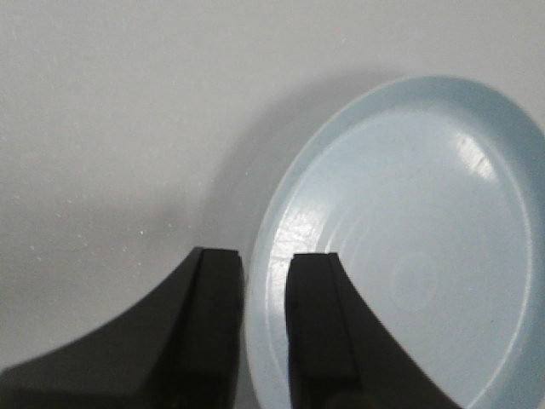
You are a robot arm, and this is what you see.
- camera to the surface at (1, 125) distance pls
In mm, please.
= 132
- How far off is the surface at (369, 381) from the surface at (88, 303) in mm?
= 110
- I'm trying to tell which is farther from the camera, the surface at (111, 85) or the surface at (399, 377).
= surface at (111, 85)
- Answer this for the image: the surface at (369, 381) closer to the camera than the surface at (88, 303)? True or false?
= true
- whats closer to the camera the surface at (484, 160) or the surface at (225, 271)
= surface at (225, 271)
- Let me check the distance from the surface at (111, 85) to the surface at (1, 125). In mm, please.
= 36
